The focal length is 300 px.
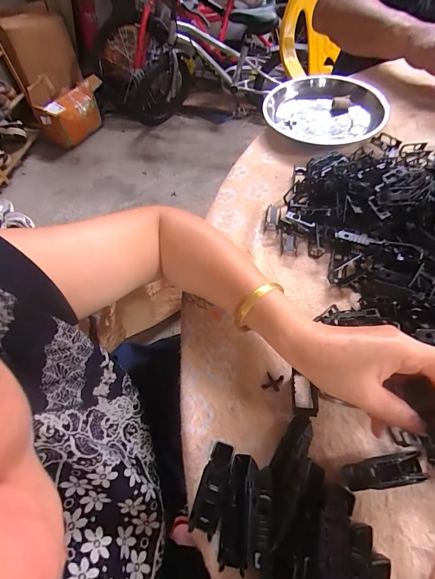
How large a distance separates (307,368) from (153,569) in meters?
0.252

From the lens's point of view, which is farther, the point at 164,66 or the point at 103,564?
the point at 164,66

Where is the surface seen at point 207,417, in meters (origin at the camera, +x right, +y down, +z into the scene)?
(-0.009, 0.121, 0.288)

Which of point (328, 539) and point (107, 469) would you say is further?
point (107, 469)

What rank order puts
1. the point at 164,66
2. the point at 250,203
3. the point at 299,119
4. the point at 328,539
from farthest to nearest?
the point at 164,66 → the point at 299,119 → the point at 250,203 → the point at 328,539

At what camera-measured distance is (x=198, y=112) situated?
1728 mm

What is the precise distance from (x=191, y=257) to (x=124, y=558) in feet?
0.932

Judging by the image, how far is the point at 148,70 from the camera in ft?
4.866

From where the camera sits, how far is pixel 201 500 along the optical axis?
24.6cm

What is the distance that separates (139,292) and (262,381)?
745 mm

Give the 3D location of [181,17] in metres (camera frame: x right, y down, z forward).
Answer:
(-0.140, -1.063, 1.183)

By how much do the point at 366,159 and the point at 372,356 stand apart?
0.903ft

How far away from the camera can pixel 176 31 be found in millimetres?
1259

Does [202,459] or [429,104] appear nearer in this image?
[202,459]

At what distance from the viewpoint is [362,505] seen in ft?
0.804

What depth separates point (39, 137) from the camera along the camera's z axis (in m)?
1.552

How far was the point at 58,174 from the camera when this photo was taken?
162.2 centimetres

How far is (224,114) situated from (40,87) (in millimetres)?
900

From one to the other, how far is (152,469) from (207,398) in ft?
0.348

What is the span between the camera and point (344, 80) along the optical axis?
0.509m

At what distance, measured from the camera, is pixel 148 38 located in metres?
1.442

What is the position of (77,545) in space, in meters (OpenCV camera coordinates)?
(-0.116, 0.212, 0.250)

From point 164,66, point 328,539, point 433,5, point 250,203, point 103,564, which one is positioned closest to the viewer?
point 328,539
